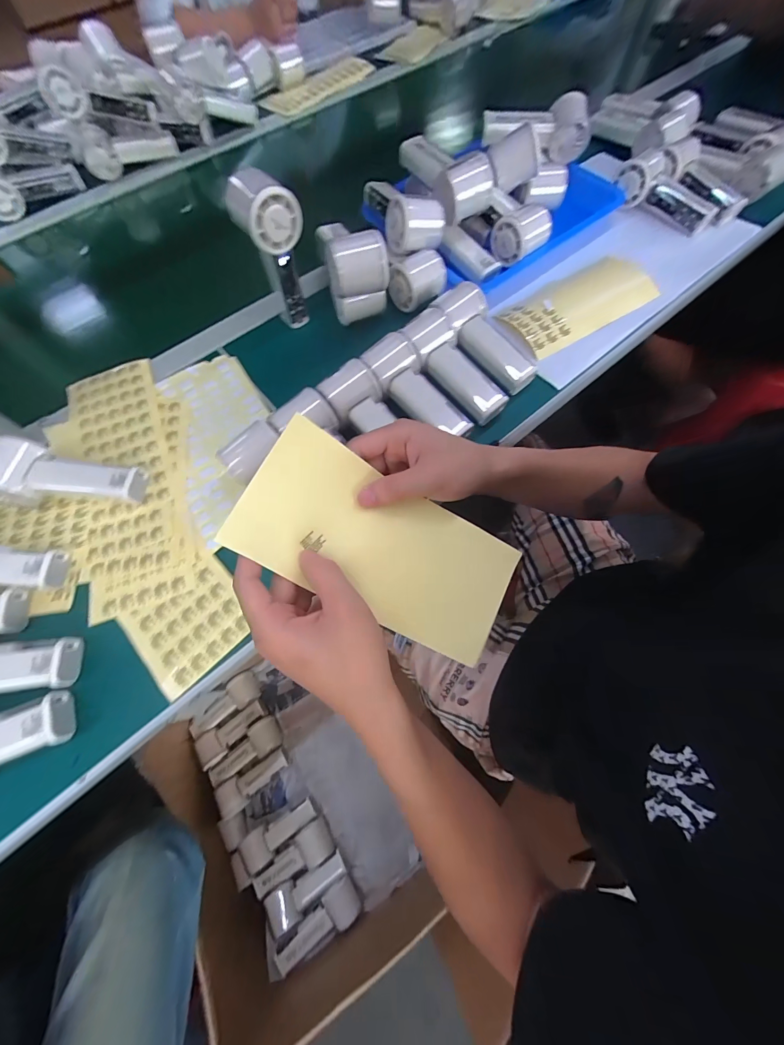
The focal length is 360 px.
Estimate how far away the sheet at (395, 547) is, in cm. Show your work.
Endpoints: (253, 476), (501, 604)
Real size ≈ 21.2 cm
Apparent size = √((501 - 253)² + (604 - 476)²) = 279 px
Distance = focal length × real size / apparent size = 360 × 21.2 / 279 = 27.4 cm
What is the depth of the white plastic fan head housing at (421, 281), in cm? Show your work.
Endpoints: (417, 251), (417, 310)
Real size ≈ 7.8 cm
Apparent size = 310 - 251 = 59 px
Distance = focal length × real size / apparent size = 360 × 7.8 / 59 = 47.6 cm
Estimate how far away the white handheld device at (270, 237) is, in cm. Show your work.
Endpoints: (232, 175), (308, 321)
Real size ≈ 19.5 cm
Apparent size = √((308 - 232)² + (321 - 175)²) = 165 px
Distance = focal length × real size / apparent size = 360 × 19.5 / 165 = 42.5 cm
